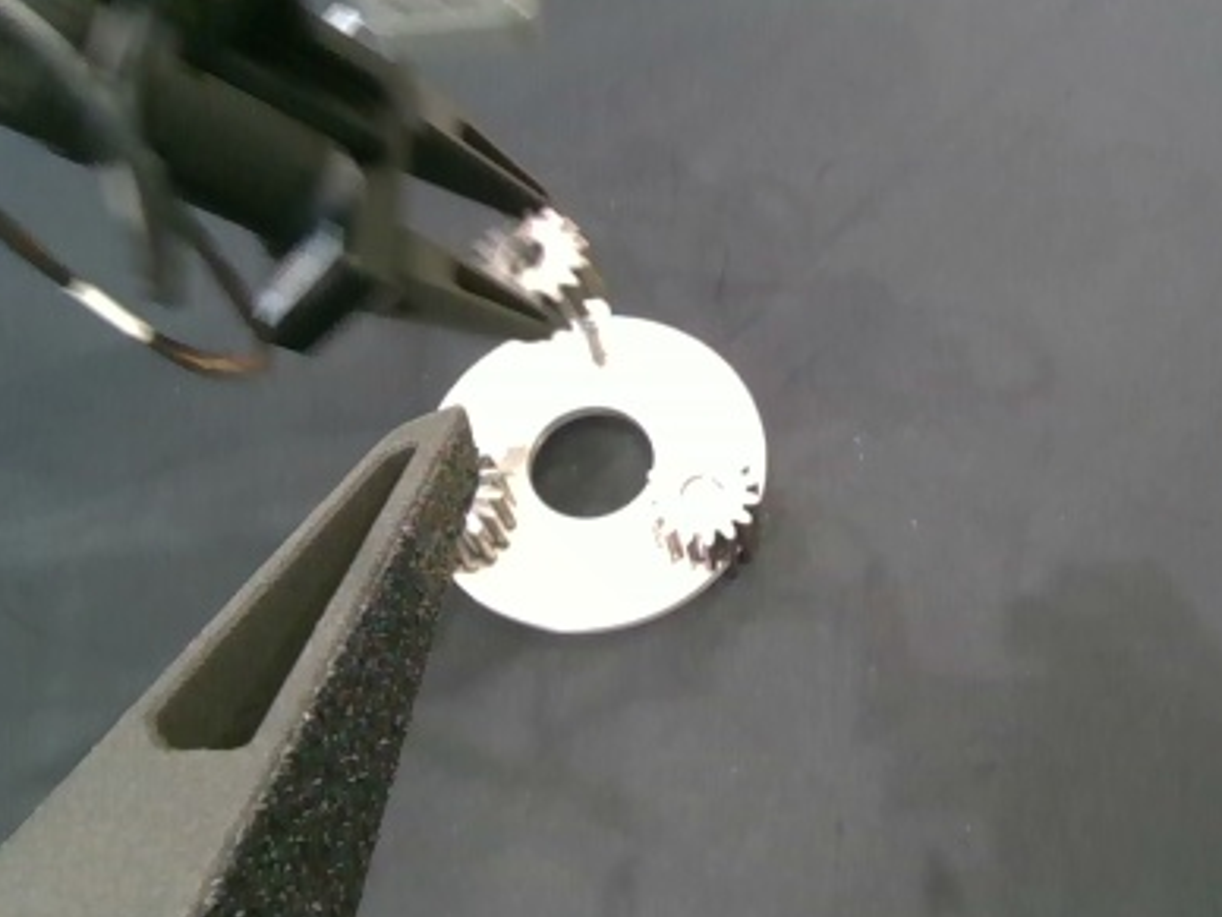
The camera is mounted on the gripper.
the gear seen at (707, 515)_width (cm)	4
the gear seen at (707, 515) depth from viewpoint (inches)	15
